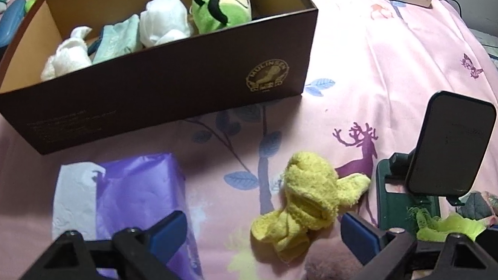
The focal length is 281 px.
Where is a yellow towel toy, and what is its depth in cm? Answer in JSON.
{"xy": [308, 198], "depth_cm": 19.8}
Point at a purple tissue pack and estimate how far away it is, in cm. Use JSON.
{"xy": [131, 198], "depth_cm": 16.7}
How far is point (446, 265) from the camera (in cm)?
6.2
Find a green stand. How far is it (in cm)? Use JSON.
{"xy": [447, 149], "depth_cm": 18.0}
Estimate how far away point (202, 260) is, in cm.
21.3
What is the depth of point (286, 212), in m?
0.213
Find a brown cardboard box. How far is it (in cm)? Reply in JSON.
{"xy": [168, 92], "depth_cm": 23.4}
